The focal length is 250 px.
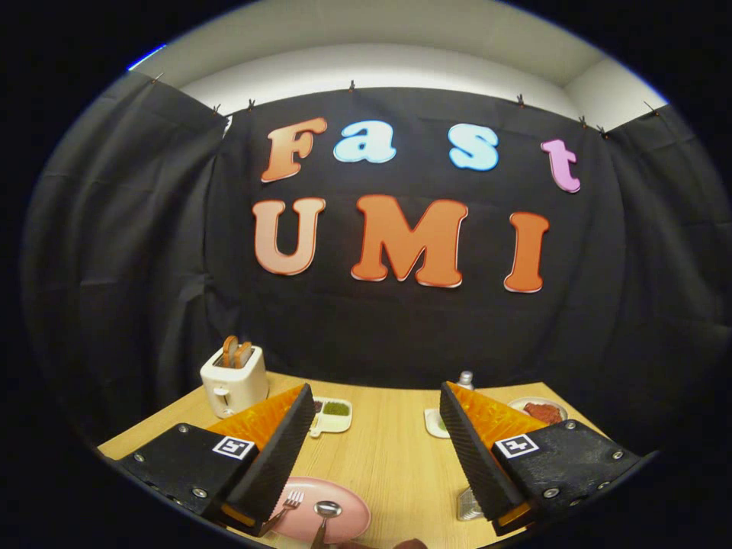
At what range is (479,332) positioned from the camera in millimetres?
766

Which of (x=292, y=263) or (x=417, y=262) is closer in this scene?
(x=417, y=262)

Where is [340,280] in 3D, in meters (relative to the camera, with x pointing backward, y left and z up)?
(-0.847, 0.087, -0.022)

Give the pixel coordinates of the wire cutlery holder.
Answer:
[469, 505]

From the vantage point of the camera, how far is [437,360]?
2.601 feet

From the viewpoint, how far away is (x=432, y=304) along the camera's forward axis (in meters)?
0.793

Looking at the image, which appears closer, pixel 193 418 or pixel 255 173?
pixel 193 418

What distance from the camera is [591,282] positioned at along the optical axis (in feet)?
2.204

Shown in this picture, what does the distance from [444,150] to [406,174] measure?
18.5cm

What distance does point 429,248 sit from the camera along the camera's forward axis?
2.584ft

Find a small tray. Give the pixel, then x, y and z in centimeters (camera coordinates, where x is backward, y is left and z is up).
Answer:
(334, 414), at (-54.2, 8.6, -40.8)

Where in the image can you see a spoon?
(325, 515)

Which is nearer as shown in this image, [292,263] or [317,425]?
[317,425]

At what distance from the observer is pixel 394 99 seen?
0.794 m

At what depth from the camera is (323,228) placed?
852 mm

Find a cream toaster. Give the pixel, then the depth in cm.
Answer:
(234,378), 44.1 cm

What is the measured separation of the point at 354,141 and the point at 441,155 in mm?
334

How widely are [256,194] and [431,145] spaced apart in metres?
0.708

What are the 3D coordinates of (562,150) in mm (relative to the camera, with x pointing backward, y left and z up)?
(-673, -813, 621)

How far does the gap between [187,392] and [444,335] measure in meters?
1.104

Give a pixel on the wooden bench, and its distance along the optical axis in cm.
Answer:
(384, 457), 38.8 cm

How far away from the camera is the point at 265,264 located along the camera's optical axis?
0.900 metres

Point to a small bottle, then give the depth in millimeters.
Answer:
[466, 378], 485 millimeters
